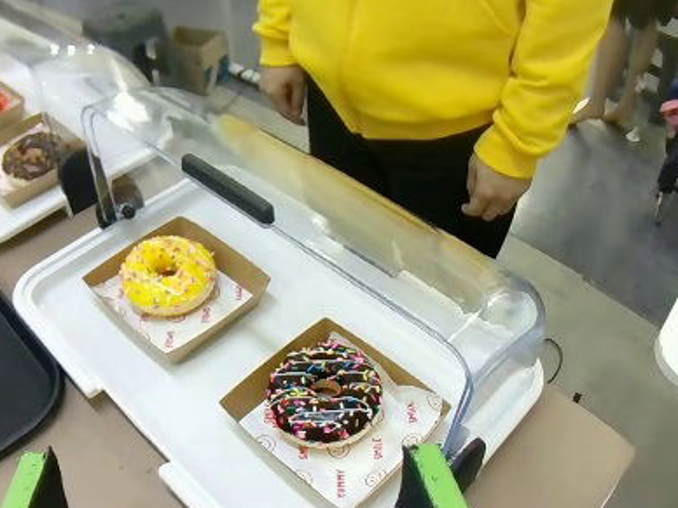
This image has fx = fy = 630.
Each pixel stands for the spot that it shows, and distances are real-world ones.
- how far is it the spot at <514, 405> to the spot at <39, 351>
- 43.8 centimeters
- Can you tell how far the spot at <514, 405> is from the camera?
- 51.0 centimeters
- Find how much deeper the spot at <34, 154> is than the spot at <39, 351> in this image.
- 19.5 centimeters
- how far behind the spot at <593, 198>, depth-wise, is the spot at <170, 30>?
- 83.7 centimeters
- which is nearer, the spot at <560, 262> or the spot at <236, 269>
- the spot at <236, 269>
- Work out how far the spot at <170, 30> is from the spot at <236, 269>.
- 269.3 centimeters
